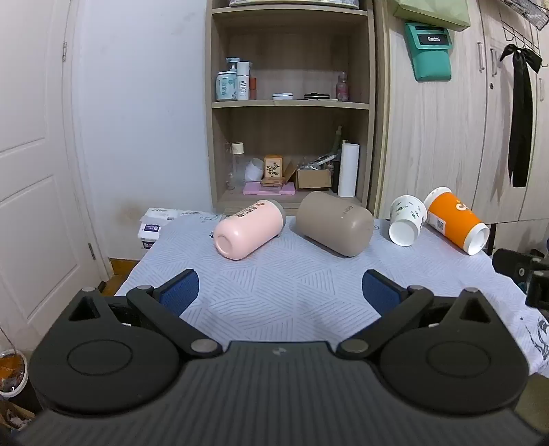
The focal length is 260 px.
> Can you estimate how wide the pink cup at pixel x=239, y=234 actually is?
A: 1.6 cm
B: 3.1 cm
C: 0.8 cm
D: 5.9 cm
D
> What is the direct line distance between the orange paper cup at pixel x=448, y=215 and the pink cup at pixel x=239, y=234?
A: 36.3 cm
B: 76.6 cm
A
> Range to the orange paper cup at pixel x=448, y=215?
A: 38.6 cm
B: 70.6 cm
A
